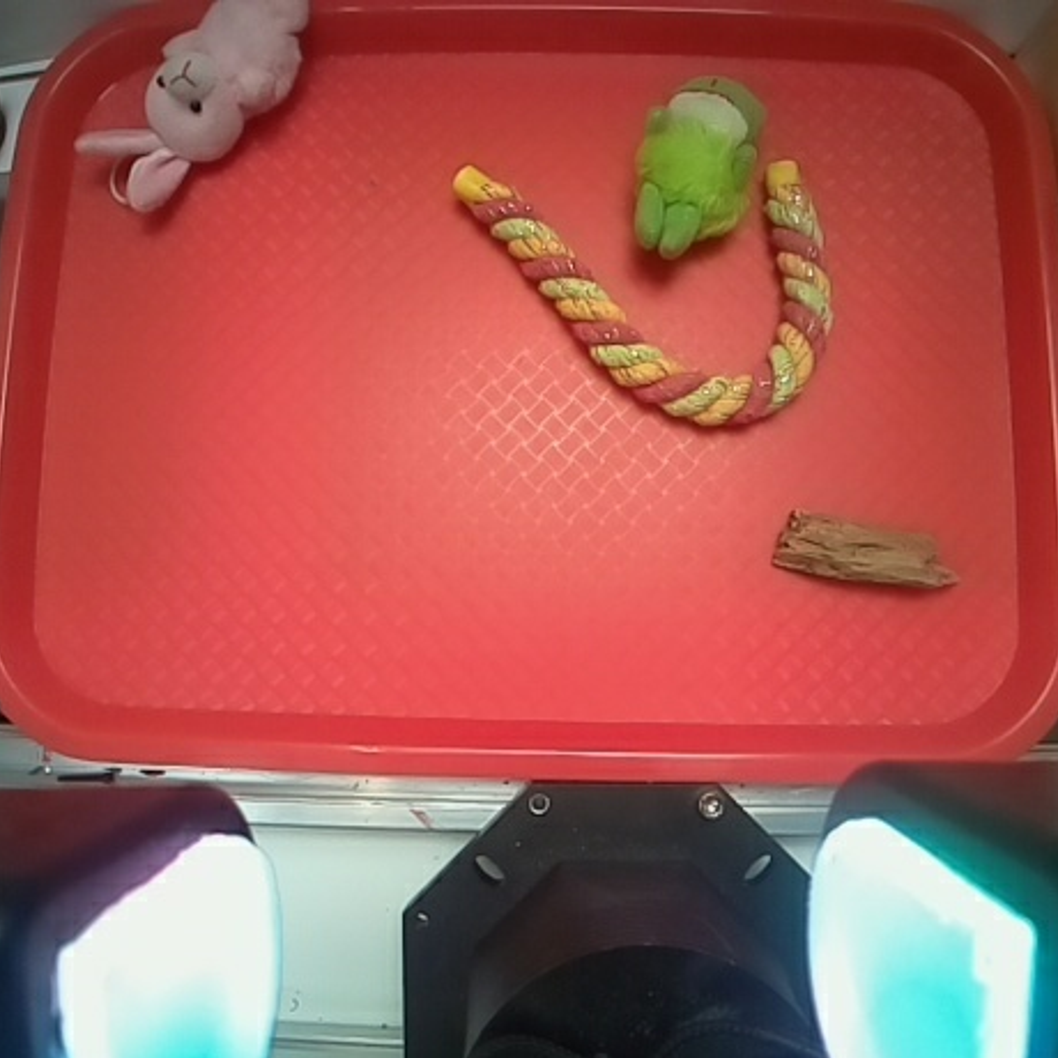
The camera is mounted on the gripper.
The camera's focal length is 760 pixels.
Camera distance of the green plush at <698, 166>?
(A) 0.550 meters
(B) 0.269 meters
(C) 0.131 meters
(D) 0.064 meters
B
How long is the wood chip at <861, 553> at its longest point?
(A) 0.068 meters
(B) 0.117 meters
A
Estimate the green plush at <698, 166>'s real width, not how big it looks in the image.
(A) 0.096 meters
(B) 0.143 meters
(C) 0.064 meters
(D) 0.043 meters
D
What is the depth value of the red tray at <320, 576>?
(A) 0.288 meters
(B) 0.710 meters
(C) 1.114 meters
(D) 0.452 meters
A
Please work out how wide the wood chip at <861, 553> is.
0.021 meters
